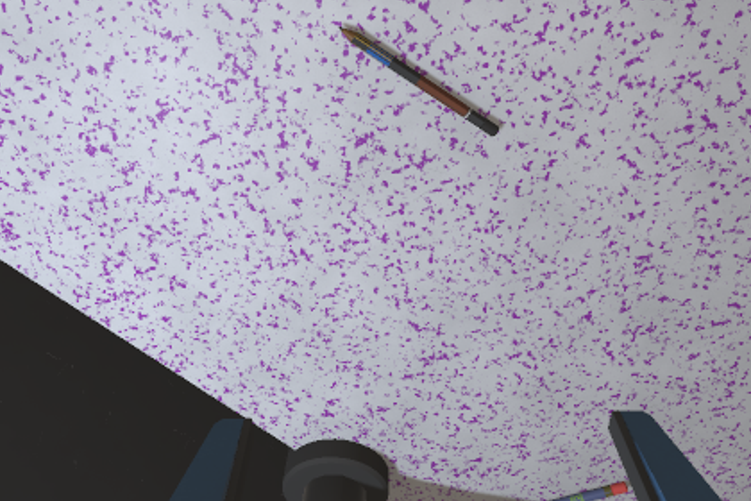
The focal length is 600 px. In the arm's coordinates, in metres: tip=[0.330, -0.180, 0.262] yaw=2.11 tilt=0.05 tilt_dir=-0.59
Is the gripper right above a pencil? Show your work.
Pencil: pixel (421, 81)
Where the gripper would land: (416, 85)
Offset right in the picture: about 0.002 m
Offset up in the picture: about 0.005 m
Picture right, in the arm's axes = (cos(yaw), sin(yaw)) = (cos(2.11), sin(2.11)) = (-0.513, 0.858)
Picture up, in the arm's axes = (-sin(yaw), cos(yaw)) = (-0.858, -0.513)
Move = offset right * picture right + offset up * picture up = 0.002 * (-0.513, 0.858) + 0.005 * (-0.858, -0.513) = (-0.005, -0.001) m
Goal = tip + move = (0.330, -0.180) + (-0.005, -0.001) = (0.325, -0.181) m
Distance to move = sqrt((-0.005)^2 + (-0.001)^2) = 0.005 m
Lined up (within 0.02 m)? 0.005 < 0.02, so yes
